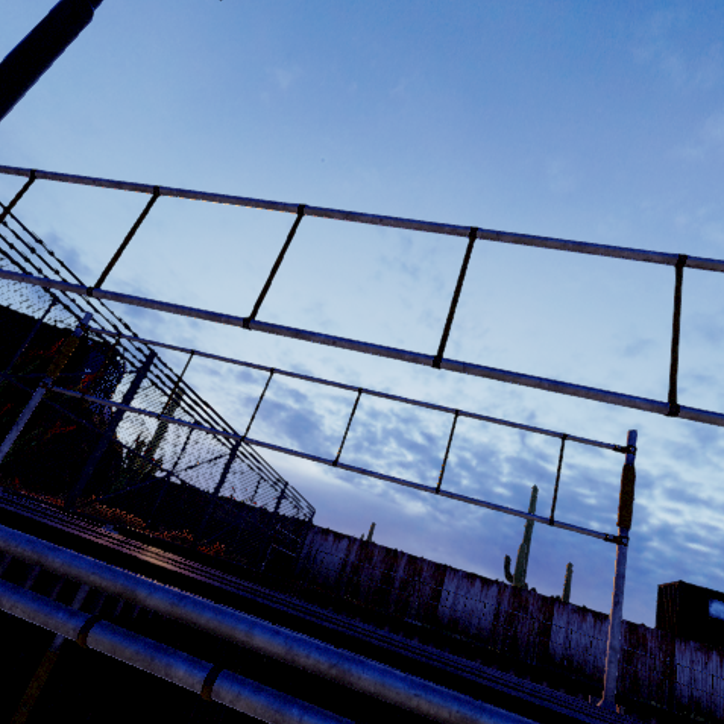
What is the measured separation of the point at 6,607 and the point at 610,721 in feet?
5.52

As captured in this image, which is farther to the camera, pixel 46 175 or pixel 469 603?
pixel 469 603

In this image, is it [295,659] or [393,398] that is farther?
[393,398]

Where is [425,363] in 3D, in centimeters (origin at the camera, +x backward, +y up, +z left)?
(-141, -1, -19)

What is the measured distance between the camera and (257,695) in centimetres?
105

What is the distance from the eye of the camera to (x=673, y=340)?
1.34m

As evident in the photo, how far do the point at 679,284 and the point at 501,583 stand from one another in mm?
19069

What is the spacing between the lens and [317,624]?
1.22m

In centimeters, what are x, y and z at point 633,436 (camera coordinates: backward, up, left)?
(-268, -43, -152)

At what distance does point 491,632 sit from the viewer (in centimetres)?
1711

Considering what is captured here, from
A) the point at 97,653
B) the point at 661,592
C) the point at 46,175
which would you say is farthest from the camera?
the point at 661,592

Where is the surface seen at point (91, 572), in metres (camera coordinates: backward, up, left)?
(-1.23, -0.55, 0.69)

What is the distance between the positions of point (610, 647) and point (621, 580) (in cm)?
31

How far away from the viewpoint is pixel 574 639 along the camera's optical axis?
1663cm

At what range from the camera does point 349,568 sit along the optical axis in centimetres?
1885

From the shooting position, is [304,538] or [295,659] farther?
[304,538]

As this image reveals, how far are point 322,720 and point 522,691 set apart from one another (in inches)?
27.7

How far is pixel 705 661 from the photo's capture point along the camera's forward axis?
1583cm

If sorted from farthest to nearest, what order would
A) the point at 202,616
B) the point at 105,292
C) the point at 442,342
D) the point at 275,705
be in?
the point at 105,292 > the point at 442,342 > the point at 202,616 > the point at 275,705

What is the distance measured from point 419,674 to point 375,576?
19060mm

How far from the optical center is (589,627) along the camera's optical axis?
16.8 metres

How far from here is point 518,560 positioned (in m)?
27.7

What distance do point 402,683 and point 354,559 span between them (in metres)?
19.4
